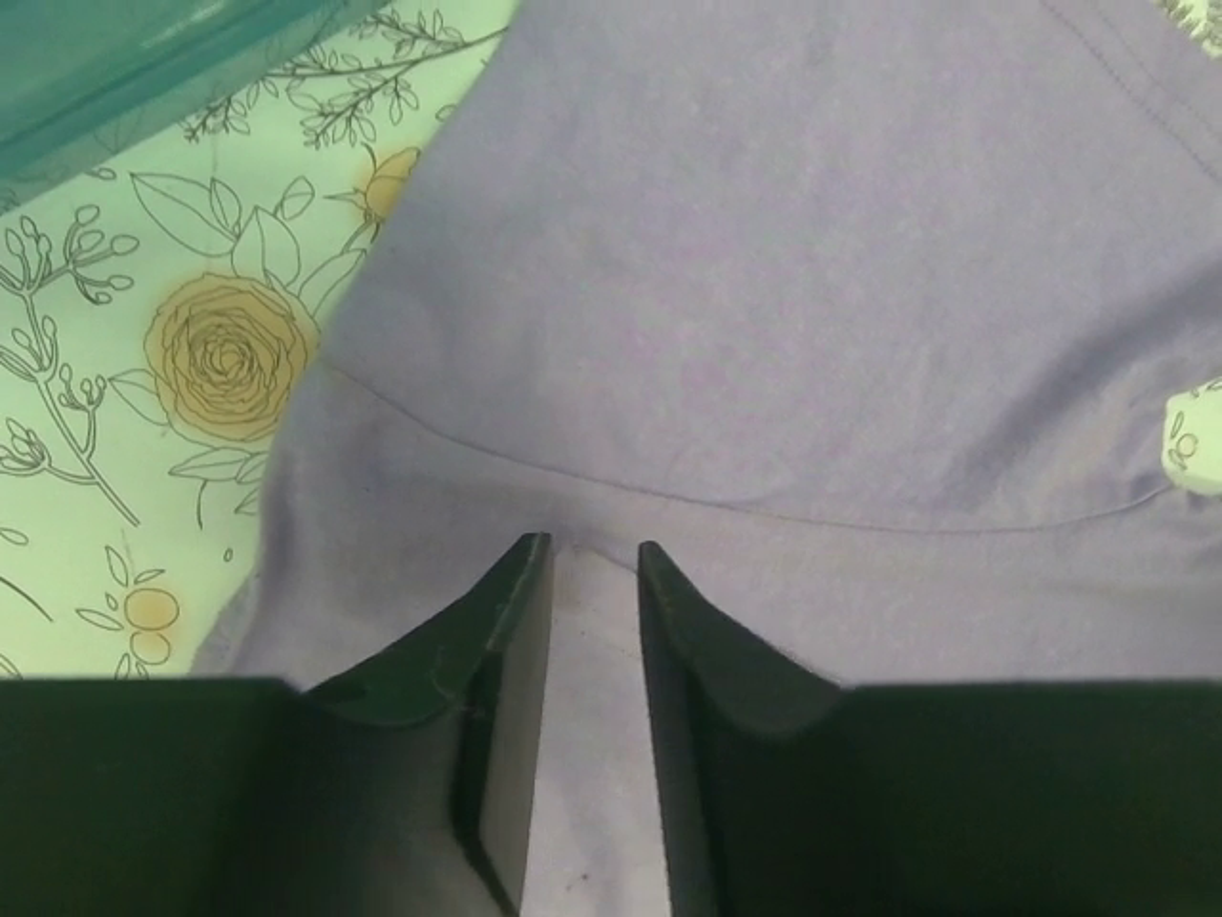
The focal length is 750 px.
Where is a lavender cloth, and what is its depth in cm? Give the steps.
Position in the image: (825, 297)
Edge pixels: (273, 458), (1158, 458)
Span in pixels = 1158 - 273 = 885 px
True span ≈ 22.6 cm
Distance = focal length * true span / span in pixels = 750 * 22.6 / 885 = 19.2 cm
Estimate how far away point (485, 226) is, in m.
0.173
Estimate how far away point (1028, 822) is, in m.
0.029
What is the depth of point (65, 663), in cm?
18.3
